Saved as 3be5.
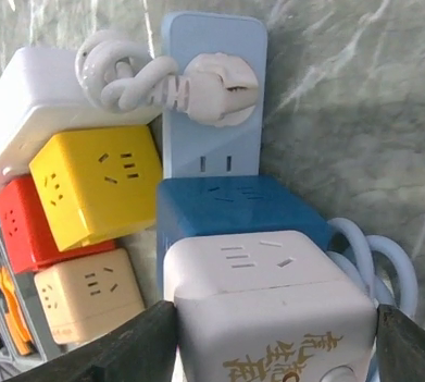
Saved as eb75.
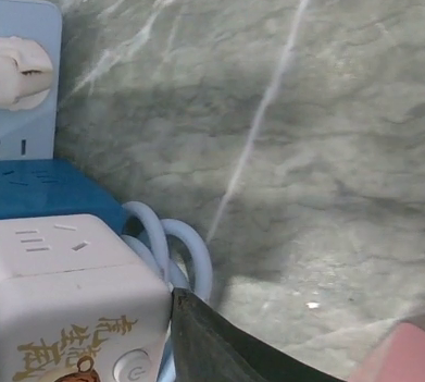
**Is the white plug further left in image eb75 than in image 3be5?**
yes

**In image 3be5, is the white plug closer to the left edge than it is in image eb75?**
no

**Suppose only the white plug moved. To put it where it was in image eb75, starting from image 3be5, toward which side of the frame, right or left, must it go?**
left

